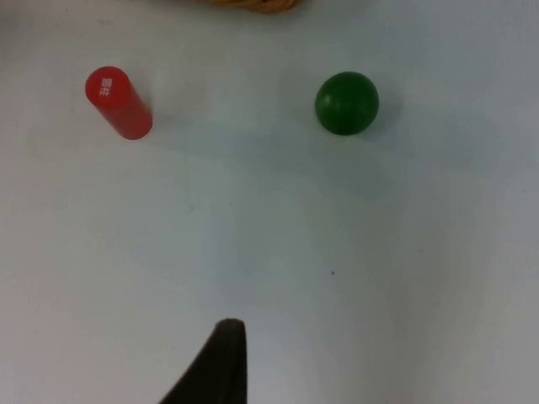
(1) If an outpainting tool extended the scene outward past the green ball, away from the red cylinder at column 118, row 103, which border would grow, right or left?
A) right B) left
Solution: A
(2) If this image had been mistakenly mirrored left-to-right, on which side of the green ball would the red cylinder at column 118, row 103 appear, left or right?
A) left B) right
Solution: B
